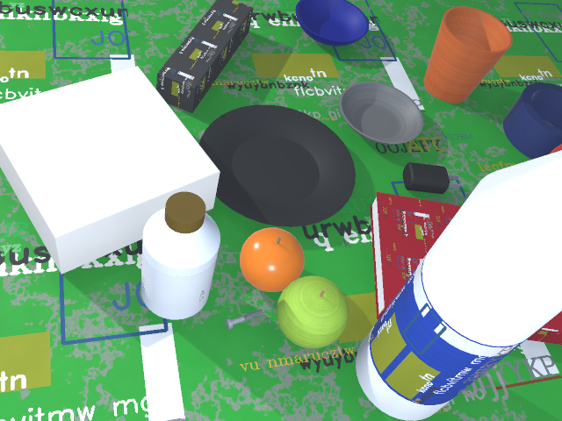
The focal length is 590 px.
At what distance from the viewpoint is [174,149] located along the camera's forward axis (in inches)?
22.14

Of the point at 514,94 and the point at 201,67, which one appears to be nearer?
the point at 201,67

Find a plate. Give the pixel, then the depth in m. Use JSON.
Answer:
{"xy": [279, 165], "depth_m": 0.653}

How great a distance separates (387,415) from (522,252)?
0.795 feet

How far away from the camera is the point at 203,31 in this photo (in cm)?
70.9

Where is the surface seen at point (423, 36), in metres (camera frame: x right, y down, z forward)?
(0.208, -0.254, 0.867)

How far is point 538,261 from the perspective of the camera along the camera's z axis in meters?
0.33

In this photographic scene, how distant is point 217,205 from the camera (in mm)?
608

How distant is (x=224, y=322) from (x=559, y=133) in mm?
469

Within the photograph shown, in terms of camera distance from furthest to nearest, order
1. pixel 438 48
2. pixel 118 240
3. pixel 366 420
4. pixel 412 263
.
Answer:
1. pixel 438 48
2. pixel 412 263
3. pixel 118 240
4. pixel 366 420

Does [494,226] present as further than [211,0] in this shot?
No

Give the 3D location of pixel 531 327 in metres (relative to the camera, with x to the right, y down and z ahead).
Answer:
(0.157, 0.073, 0.372)

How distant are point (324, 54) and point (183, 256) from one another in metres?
0.44

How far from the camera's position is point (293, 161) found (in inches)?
25.99

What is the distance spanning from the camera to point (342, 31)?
827mm

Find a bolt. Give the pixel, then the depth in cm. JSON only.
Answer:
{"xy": [241, 318], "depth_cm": 52.9}

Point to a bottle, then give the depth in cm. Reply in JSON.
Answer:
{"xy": [178, 257], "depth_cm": 45.2}

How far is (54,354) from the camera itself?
1.588ft

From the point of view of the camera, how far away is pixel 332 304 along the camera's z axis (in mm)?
499

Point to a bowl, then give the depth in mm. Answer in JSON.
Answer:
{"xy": [332, 21], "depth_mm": 836}

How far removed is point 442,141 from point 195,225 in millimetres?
407
